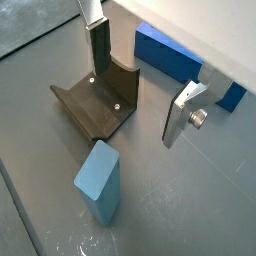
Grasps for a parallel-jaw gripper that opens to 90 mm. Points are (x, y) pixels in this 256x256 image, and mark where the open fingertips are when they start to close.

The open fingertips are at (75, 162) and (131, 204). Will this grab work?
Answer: Yes

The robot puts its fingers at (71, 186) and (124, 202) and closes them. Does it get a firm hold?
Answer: Yes

